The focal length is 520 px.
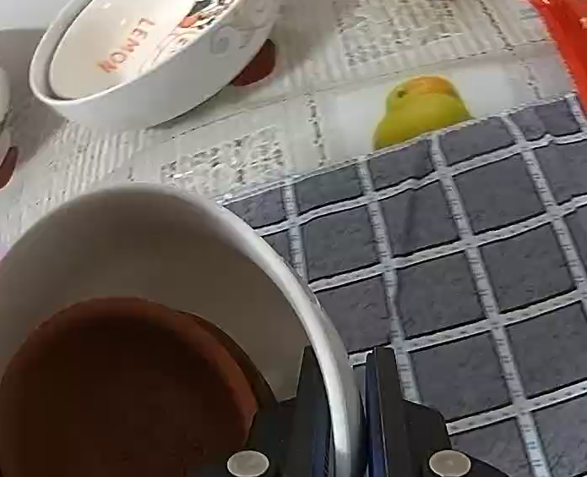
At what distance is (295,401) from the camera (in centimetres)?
9.5

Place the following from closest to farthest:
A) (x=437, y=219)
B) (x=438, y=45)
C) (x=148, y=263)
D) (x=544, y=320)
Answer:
(x=148, y=263)
(x=544, y=320)
(x=437, y=219)
(x=438, y=45)

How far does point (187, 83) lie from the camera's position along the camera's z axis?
11.35 inches

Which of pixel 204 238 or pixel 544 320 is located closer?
pixel 204 238

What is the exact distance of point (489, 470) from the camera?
0.240 feet

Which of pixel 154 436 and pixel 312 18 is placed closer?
pixel 154 436

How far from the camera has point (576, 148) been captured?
23.0 cm

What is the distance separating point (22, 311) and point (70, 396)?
36mm

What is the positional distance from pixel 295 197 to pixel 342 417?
0.195 m

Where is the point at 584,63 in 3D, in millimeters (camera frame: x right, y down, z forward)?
(143, -88, 219)

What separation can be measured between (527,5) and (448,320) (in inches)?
8.69

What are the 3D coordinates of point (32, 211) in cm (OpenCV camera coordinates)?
(-19.9, -1.9, 36.1)

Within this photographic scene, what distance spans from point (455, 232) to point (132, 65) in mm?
284

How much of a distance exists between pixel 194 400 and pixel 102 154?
0.282 meters

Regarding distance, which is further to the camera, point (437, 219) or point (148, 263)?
point (437, 219)

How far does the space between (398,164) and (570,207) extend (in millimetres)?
90

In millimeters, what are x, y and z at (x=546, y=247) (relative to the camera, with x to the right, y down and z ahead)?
(113, 4, 214)

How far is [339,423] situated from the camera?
0.087 m

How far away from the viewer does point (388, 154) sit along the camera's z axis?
0.875 ft

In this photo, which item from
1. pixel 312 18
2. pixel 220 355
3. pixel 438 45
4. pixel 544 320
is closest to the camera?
pixel 220 355

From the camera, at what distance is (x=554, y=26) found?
0.763ft

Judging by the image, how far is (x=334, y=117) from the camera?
287 millimetres

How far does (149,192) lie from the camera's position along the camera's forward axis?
122mm
